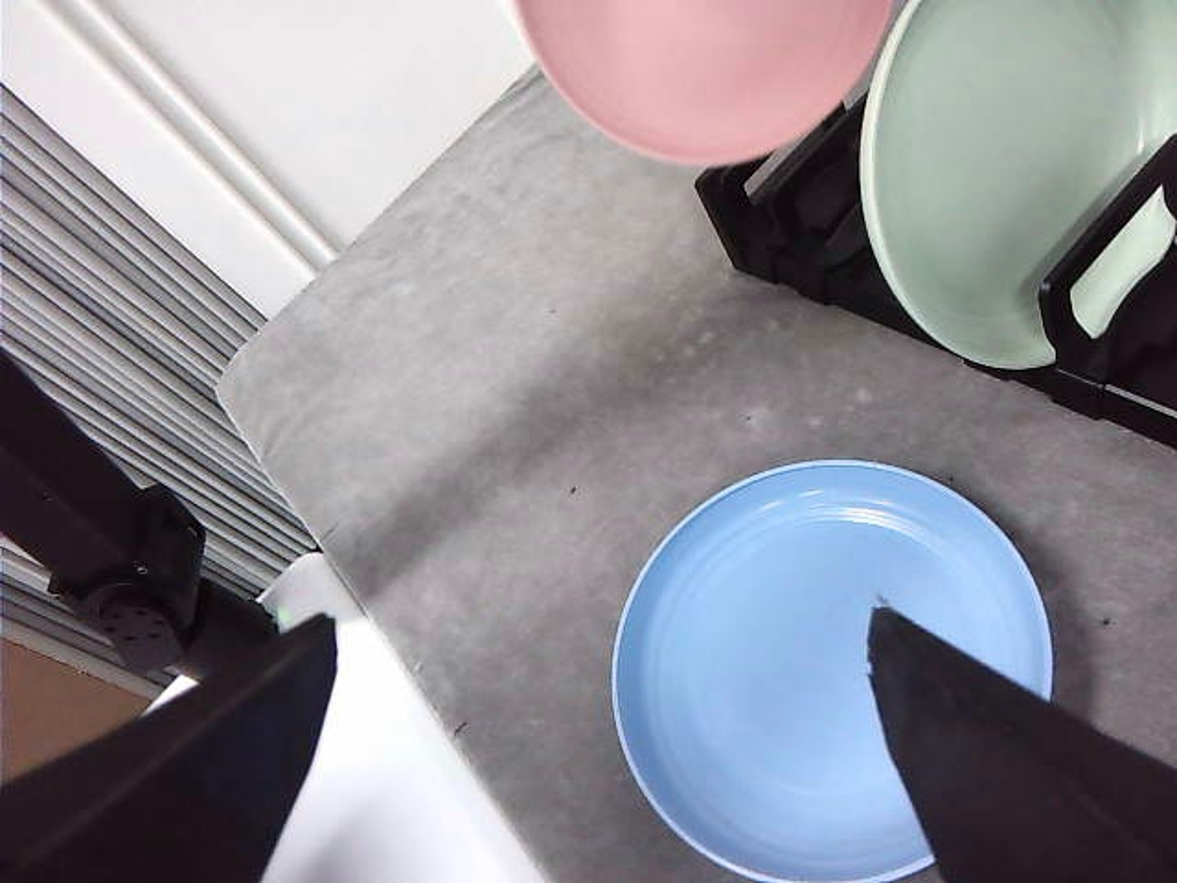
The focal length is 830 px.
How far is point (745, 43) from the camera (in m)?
0.38
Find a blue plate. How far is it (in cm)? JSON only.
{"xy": [828, 665], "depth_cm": 38.9}
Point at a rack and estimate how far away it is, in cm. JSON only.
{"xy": [791, 205], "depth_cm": 50.8}
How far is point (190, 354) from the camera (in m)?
1.51
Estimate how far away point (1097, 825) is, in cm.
7.4
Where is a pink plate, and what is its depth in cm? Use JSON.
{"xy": [708, 63], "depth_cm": 38.5}
